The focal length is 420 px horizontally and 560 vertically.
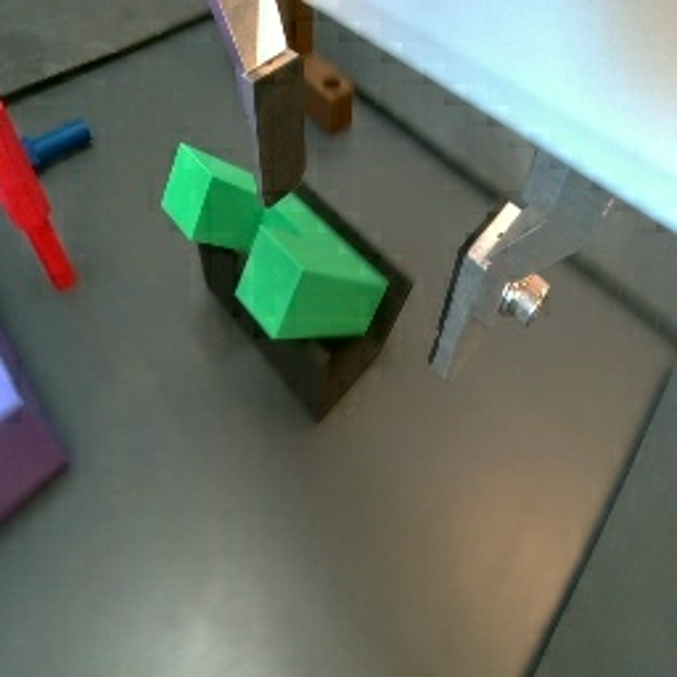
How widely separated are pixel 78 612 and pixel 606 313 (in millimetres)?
375

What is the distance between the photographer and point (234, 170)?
246 millimetres

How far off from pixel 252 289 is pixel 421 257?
172 mm

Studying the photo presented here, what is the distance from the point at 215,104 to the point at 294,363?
0.890 feet

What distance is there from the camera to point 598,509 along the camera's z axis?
0.243 m

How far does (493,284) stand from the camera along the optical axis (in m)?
0.107

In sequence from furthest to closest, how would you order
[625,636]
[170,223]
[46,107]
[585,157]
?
[46,107] > [170,223] > [625,636] > [585,157]

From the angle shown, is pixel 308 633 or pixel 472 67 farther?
pixel 308 633

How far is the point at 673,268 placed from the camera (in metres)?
0.305

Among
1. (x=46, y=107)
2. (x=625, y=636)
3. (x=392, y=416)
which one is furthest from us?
(x=46, y=107)

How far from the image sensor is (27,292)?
293mm

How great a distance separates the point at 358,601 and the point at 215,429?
0.111m

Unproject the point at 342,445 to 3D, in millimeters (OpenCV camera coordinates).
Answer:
(7, 48, 253)

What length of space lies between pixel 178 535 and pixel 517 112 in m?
0.220

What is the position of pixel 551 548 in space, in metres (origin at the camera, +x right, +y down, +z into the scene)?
(0.124, 0.087, 0.231)

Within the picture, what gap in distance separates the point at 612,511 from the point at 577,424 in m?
0.048

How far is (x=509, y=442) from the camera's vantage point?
260mm

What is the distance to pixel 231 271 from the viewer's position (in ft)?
0.843

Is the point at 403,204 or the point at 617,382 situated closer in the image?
the point at 617,382

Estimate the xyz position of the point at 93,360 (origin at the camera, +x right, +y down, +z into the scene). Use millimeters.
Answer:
(-156, 10, 271)

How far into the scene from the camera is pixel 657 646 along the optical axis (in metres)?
0.182

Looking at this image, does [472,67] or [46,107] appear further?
[46,107]

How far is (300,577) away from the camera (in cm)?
21.6
